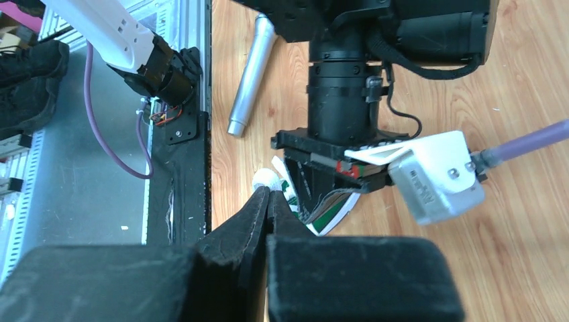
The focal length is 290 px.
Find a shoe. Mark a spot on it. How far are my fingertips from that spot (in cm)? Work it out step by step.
Where the fingertips would meet: at (270, 194), depth ≈ 14.9 cm
Shoe: at (28, 98), depth ≈ 64.9 cm
Forward = object depth − fingertip depth = 64.9 − 14.9 = 50.0 cm
Right of the fingertips ≈ -57.1 cm
Down from the fingertips ≈ -15.6 cm
Total distance = √(forward² + right² + down²) = √(50.0² + (-57.1)² + (-15.6)²) = 77.5 cm
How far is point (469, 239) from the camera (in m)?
0.32
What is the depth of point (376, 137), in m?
0.23
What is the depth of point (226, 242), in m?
0.08
